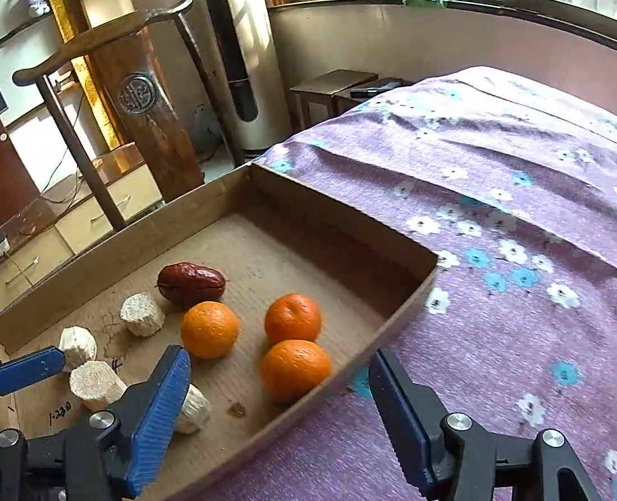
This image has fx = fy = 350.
How far off is the spot at (50,163) from whoever took this picture?
=> Approx. 59.7 inches.
Now find how far the spot at (556,162) is from the spot at (132,363).
=> Approx. 18.1 inches.
Please report the distance between the lens and the spot at (132,363).
=> Approx. 8.0 inches.
What's the distance to the spot at (19,187) from the camera position?
=> Approx. 55.4 inches.
